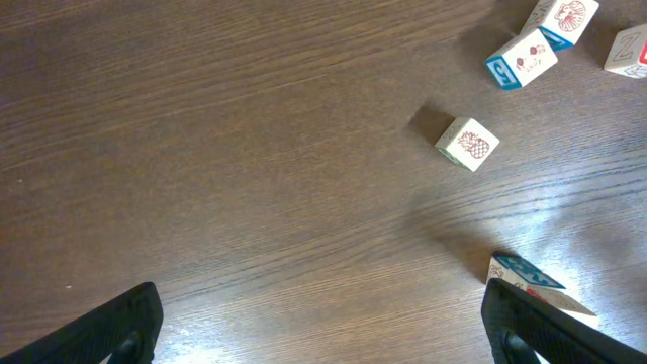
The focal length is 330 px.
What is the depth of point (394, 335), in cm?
31.3
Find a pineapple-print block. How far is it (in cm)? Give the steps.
Position in the image: (468, 143)
Opposite edges: (449, 128), (485, 158)
Size in the image = sqrt((485 - 449)^2 + (158 - 128)^2) = 47 px
True size: about 3.6 cm
Depth = focal length * true size / size in the image = 330 * 3.6 / 47 = 25.3 cm
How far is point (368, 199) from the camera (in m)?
0.292
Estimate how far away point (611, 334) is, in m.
0.307
